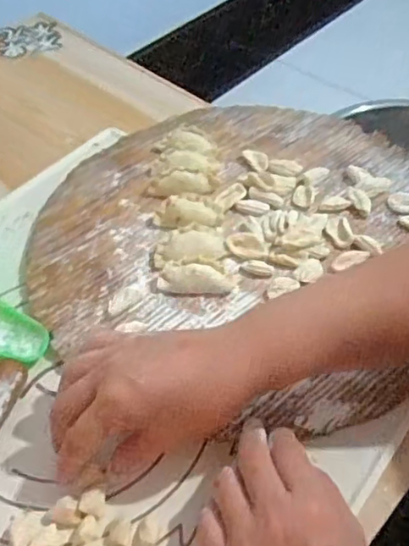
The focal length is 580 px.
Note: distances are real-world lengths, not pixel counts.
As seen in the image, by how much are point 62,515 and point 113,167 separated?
31.4 cm

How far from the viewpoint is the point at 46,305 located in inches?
18.05

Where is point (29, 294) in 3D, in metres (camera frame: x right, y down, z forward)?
(-0.134, 0.017, 0.467)

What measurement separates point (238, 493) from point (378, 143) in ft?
1.225

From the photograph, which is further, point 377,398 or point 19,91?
point 19,91

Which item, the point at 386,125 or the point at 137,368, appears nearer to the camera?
the point at 137,368

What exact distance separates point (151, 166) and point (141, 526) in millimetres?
318

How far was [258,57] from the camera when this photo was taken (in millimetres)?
1731

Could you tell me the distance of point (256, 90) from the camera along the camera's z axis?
1.701 metres

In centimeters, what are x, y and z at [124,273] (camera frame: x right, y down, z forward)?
(-6.2, 0.1, 47.3)

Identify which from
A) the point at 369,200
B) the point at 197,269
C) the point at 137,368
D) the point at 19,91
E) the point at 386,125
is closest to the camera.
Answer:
the point at 137,368

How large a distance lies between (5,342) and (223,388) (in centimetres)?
18.3

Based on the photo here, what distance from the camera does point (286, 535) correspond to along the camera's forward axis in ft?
0.964

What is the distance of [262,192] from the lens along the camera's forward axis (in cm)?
51.0

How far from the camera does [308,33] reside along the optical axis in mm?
1793

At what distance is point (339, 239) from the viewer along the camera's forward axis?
47.6cm

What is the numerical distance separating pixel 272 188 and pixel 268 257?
7.8cm

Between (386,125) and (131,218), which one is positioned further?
(386,125)

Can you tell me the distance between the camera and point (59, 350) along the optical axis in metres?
0.433

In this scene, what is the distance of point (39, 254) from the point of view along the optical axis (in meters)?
0.490

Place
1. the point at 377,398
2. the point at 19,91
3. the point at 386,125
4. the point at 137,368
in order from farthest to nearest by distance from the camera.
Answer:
1. the point at 386,125
2. the point at 19,91
3. the point at 377,398
4. the point at 137,368

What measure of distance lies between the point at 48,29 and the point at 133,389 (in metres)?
0.582

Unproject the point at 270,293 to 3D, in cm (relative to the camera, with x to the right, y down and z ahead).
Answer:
(5.1, 1.5, 44.1)
